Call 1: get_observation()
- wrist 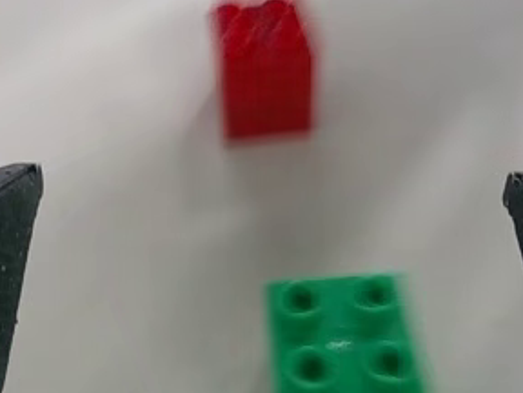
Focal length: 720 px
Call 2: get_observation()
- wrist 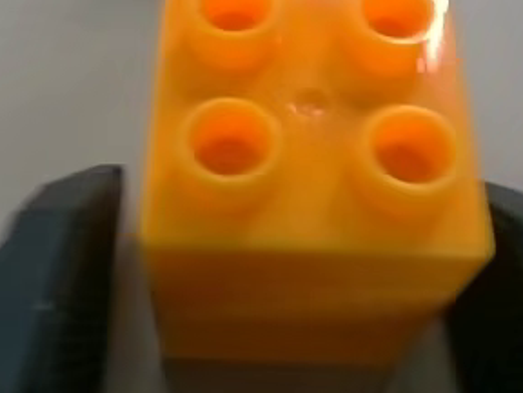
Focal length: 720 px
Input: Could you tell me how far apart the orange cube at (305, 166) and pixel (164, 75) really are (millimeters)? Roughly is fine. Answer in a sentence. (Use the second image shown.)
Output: The real-world distance between the orange cube at (305, 166) and pixel (164, 75) is approximately 19 mm.
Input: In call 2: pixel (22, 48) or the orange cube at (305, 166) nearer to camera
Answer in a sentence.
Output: Between pixel (22, 48) and the orange cube at (305, 166), the one closer to the camera is the orange cube at (305, 166).
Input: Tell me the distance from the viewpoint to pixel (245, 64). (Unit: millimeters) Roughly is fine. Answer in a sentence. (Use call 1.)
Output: The estimated depth of pixel (245, 64) from the camera is 227 mm.
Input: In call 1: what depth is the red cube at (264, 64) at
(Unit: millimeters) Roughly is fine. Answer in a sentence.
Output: The camera sees the red cube at (264, 64) at a depth of 227 mm.
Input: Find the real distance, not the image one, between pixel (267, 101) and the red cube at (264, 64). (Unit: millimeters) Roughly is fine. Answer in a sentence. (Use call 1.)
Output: Measured in 3D, the distance from pixel (267, 101) to the red cube at (264, 64) is 15 mm.
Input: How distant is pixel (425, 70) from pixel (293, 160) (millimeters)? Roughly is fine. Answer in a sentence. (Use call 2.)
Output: The 3D distance between pixel (293, 160) and pixel (425, 70) comes to 20 mm.
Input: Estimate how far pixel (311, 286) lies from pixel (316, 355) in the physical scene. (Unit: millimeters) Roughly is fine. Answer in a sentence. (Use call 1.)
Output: Measured point to point, pixel (316, 355) and pixel (311, 286) are 18 mm apart.
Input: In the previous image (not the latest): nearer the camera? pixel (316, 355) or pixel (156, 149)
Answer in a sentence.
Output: Checking pixel (316, 355) against pixel (156, 149), the one with less depth is pixel (316, 355).
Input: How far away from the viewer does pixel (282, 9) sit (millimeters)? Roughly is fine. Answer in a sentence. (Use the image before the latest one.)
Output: The image puts pixel (282, 9) at a depth of 238 mm.
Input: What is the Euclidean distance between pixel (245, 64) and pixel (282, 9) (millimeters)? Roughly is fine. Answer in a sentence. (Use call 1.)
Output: The segment joining pixel (245, 64) and pixel (282, 9) has a length of 26 mm.
